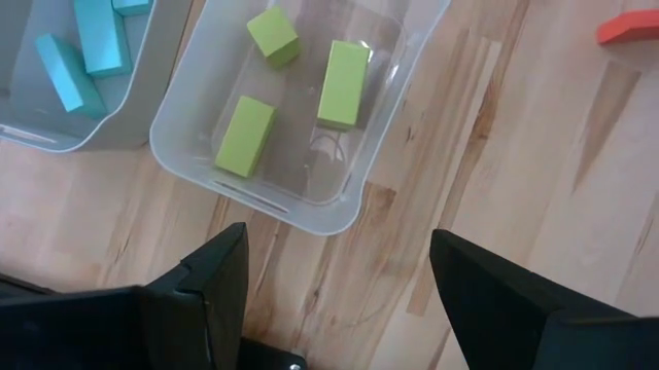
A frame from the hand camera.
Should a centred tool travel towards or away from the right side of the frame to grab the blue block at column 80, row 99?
Away from
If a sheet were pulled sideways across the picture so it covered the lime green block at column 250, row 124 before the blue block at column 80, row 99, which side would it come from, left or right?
Right
